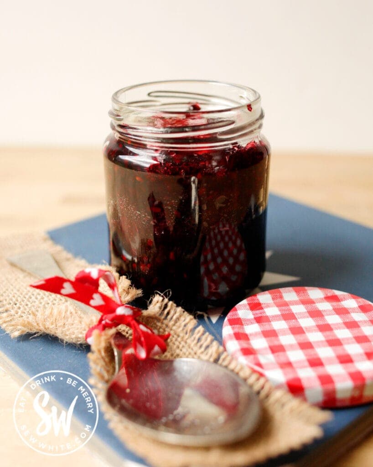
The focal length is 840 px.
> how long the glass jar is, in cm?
9.6 centimeters.
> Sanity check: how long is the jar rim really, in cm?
6.8 centimeters.
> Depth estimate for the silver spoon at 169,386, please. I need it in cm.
31.4 centimeters.
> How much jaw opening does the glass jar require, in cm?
6.8 centimeters.
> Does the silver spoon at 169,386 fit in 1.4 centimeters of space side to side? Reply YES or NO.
NO.
